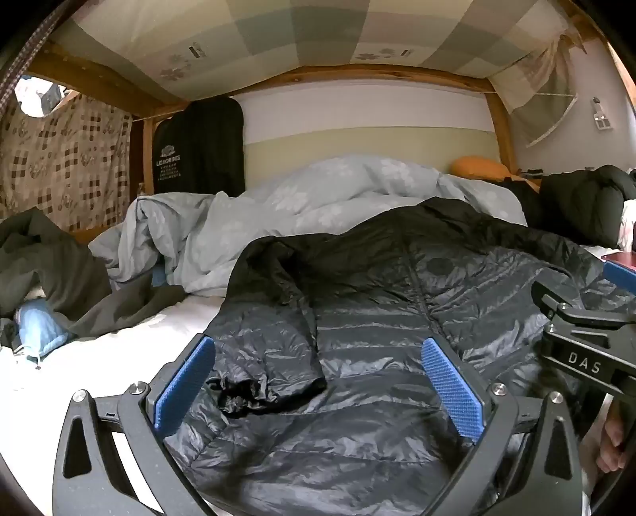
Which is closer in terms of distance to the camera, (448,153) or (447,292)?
(447,292)

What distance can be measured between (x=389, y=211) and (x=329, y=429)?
1.367 feet

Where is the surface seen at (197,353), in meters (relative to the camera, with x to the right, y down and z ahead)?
(-0.048, 0.037, 0.087)

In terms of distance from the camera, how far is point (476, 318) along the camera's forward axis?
0.789ft

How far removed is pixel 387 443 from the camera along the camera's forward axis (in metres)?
0.104

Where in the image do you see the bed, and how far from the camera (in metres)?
[130, 337], 0.323 metres

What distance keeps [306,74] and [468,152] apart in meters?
0.955

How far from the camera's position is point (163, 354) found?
280mm

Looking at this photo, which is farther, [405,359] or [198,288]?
[198,288]

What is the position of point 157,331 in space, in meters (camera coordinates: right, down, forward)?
(-0.277, 0.117, 0.350)

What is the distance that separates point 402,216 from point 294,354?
0.350 metres

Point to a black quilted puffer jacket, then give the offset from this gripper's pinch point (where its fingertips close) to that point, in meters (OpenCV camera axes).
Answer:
(397, 318), offset (0.104, 0.034, 0.164)

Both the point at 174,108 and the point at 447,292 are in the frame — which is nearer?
the point at 447,292

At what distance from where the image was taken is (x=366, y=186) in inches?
28.11

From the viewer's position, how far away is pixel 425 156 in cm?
107.2

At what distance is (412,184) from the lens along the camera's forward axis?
0.723 metres

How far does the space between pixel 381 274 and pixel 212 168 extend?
3.230ft

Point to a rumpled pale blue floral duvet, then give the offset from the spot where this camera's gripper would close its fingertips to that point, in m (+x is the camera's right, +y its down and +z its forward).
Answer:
(278,206), offset (-0.108, -0.199, 0.552)

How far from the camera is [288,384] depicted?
0.165 m

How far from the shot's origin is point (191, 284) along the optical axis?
1.839ft
